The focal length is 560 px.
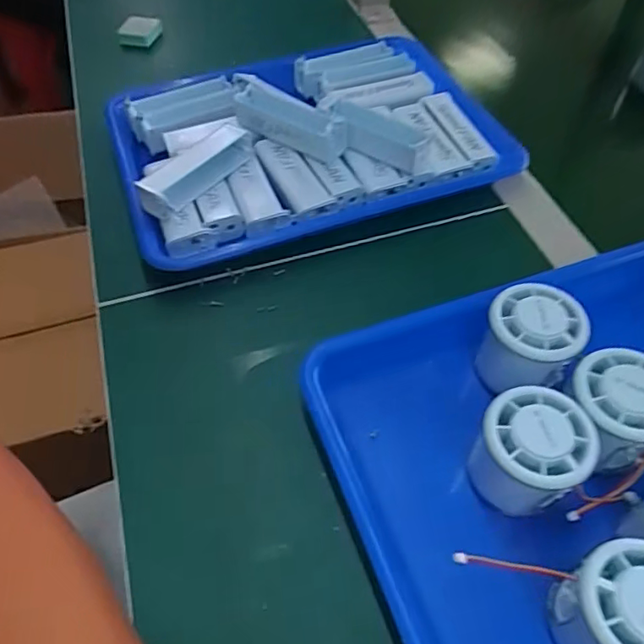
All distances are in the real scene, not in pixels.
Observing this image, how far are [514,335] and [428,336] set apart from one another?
0.062 m

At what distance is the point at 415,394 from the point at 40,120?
3.530ft

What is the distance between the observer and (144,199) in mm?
441

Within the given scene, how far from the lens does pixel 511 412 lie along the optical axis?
305 millimetres

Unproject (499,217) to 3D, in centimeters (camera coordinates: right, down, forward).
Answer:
(15.6, -9.2, 49.4)

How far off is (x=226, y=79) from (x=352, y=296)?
262mm

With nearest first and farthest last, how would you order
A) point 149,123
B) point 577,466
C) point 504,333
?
point 577,466 < point 504,333 < point 149,123

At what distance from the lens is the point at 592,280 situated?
419 millimetres

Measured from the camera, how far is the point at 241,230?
17.89 inches

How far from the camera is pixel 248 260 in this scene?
447 millimetres

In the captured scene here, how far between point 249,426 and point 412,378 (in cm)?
11.7

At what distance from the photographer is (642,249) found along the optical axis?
16.93 inches

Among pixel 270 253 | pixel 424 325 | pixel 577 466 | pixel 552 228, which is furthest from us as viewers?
pixel 552 228

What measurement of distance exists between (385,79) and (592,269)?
12.00 inches

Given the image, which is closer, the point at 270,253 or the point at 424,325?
the point at 424,325

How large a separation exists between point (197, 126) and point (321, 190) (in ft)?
0.461

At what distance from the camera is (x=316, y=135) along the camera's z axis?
1.543ft

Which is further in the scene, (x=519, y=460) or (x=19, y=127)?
(x=19, y=127)

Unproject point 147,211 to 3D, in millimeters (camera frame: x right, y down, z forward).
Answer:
(-139, -88, 448)

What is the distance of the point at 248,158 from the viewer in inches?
19.15

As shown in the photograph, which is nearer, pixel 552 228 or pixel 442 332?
pixel 442 332

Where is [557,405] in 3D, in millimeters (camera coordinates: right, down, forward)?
(129, 46, 307)

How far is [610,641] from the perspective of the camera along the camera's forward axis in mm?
245
